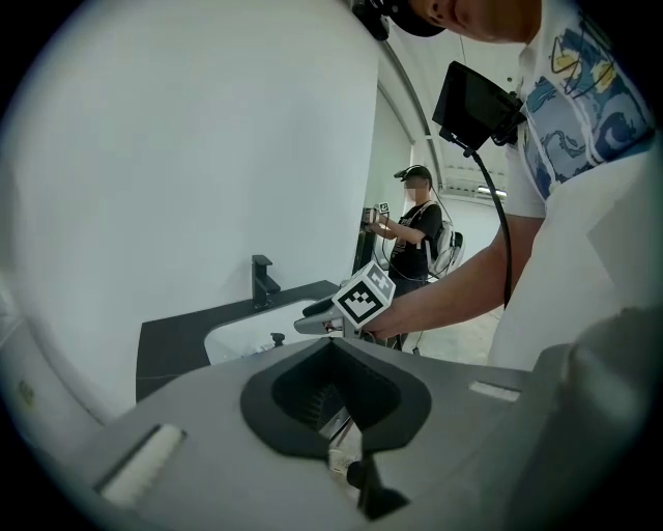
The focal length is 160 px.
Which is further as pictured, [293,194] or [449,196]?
[449,196]

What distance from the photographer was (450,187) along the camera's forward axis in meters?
3.07

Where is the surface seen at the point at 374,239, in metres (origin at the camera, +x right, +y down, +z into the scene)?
(0.459, -0.271, 1.650)

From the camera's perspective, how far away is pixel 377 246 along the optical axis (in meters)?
1.76

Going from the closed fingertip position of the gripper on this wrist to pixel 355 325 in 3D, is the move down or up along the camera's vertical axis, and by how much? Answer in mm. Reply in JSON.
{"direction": "down", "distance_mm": 45}

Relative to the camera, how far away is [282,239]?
60.1cm

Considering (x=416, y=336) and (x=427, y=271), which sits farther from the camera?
(x=416, y=336)

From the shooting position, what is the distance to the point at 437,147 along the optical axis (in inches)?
70.18

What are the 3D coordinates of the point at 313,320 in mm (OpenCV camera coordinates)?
(-36, 109, 288)

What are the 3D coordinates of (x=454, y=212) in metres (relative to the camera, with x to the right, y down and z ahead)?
(2.897, -1.235, 3.064)

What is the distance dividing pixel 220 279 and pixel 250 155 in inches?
16.61

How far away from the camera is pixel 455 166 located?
2.30 metres

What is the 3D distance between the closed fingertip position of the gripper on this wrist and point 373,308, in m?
0.13

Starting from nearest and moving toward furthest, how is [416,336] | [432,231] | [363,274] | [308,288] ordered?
[363,274] → [308,288] → [432,231] → [416,336]

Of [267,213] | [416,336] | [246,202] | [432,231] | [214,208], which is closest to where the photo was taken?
[214,208]

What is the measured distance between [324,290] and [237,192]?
0.54 meters

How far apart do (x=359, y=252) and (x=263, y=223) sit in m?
1.28

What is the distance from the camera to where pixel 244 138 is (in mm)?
378

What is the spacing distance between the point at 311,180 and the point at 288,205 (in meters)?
0.16

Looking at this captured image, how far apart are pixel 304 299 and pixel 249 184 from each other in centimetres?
47.6

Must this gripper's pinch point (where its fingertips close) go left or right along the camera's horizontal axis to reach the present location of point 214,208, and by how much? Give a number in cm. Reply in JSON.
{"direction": "left", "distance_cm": 35.9}

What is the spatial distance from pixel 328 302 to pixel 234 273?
0.38 metres

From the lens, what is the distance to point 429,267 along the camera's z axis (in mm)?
1008

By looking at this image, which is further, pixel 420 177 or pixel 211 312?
pixel 420 177

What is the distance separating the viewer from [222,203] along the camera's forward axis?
0.40 meters

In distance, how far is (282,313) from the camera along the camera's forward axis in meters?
0.55

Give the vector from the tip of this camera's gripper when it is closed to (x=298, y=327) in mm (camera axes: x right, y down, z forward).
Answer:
(-76, 76, 195)
